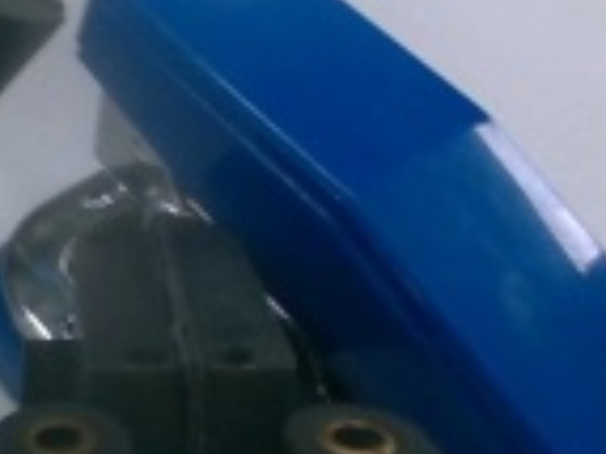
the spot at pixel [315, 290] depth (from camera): 9 cm
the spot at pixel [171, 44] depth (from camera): 10 cm
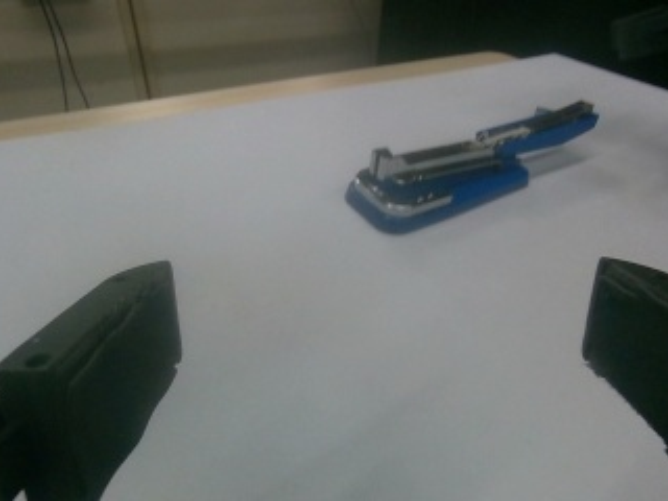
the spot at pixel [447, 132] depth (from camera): 40 cm
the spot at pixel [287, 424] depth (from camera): 18 cm
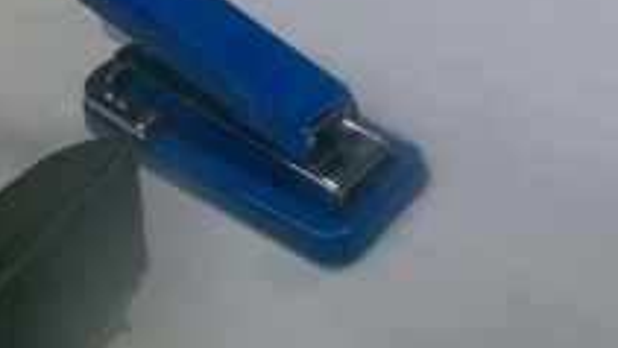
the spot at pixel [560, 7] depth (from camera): 26 cm
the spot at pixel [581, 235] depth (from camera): 18 cm
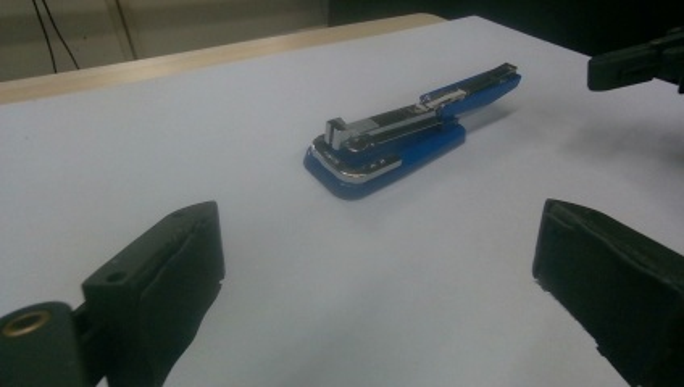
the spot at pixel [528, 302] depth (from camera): 18 cm
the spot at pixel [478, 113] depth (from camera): 33 cm
